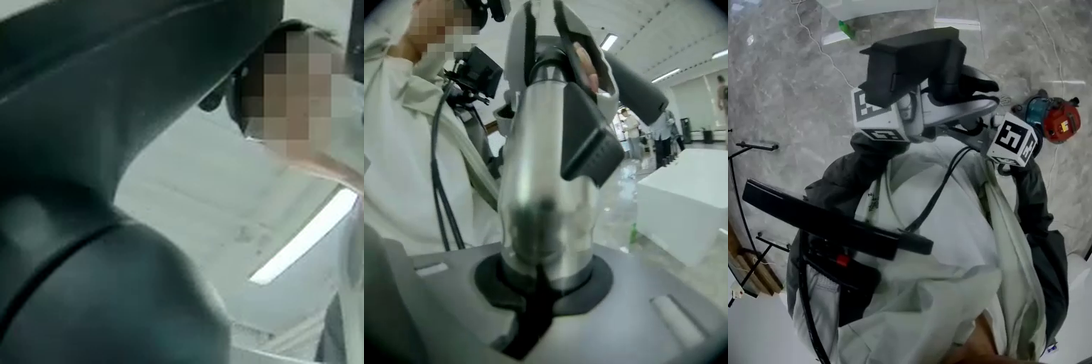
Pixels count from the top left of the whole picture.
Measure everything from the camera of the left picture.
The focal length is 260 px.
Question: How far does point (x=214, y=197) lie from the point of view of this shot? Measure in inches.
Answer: 89.8 inches.

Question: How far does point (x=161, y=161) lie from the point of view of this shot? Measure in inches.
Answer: 83.6 inches.

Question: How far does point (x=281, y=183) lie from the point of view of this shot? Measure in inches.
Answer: 83.9 inches.

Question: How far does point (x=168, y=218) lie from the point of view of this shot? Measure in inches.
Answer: 97.9 inches.

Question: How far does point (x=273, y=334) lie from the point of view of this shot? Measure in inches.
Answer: 133.0 inches.

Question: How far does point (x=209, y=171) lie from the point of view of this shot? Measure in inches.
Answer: 84.4 inches.

